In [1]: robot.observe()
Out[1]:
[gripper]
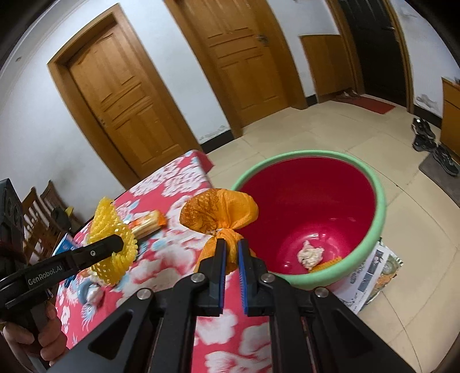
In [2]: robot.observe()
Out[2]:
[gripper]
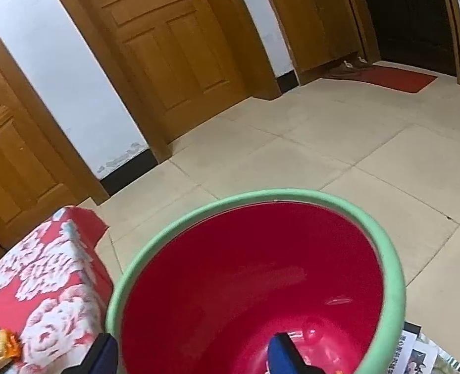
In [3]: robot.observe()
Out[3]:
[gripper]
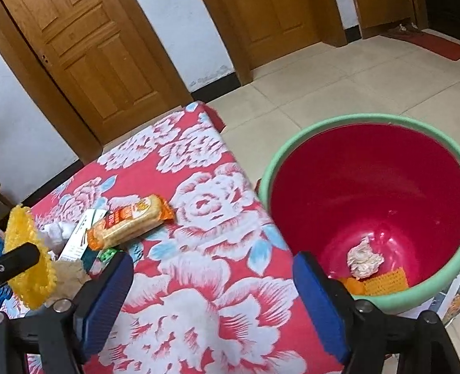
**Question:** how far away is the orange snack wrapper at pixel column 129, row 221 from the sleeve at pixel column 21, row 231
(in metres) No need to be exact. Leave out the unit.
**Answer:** 0.11

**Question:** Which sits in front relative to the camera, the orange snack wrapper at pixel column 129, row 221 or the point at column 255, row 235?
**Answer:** point at column 255, row 235

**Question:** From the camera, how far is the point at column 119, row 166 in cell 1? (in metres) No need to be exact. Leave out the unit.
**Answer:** 1.70

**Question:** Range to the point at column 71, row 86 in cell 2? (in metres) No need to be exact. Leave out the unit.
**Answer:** 1.42

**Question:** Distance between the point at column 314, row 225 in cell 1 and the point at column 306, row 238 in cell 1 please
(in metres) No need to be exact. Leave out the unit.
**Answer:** 0.04

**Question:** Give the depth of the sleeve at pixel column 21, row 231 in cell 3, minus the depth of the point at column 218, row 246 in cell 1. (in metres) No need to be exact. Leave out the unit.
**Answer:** 0.05

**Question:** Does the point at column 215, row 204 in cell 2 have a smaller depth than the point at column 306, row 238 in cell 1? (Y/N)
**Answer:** Y

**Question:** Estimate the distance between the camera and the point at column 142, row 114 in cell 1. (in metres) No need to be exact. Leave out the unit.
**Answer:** 1.56

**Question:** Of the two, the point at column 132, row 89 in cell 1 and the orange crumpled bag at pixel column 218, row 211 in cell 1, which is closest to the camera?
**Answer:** orange crumpled bag at pixel column 218, row 211 in cell 1

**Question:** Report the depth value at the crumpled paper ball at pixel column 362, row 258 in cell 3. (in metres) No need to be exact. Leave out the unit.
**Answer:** 0.38

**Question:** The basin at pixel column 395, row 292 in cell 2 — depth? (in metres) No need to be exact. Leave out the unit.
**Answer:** 0.16

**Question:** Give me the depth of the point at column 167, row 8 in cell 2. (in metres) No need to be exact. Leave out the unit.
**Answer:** 1.73

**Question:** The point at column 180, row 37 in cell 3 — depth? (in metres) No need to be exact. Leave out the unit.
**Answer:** 1.42

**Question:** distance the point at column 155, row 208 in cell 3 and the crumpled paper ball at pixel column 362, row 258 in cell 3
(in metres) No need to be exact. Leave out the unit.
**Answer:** 0.34

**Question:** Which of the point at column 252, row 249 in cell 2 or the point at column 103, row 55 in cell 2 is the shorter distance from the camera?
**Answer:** point at column 252, row 249 in cell 2

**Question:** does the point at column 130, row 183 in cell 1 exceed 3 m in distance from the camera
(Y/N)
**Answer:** N

